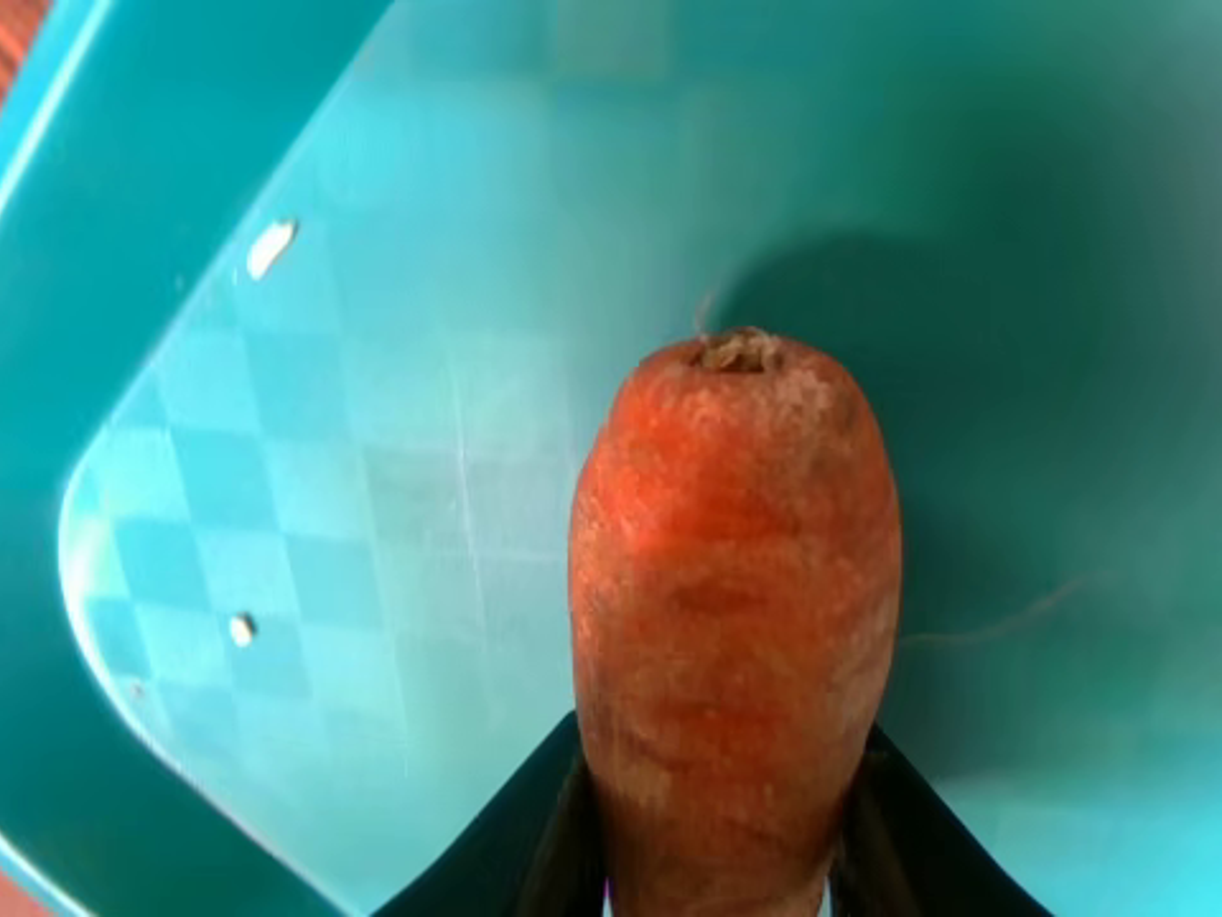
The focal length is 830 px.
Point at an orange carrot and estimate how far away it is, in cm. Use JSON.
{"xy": [734, 538], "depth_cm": 6.6}
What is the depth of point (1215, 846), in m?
0.093
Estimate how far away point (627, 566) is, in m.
0.069
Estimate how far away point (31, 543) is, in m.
0.104
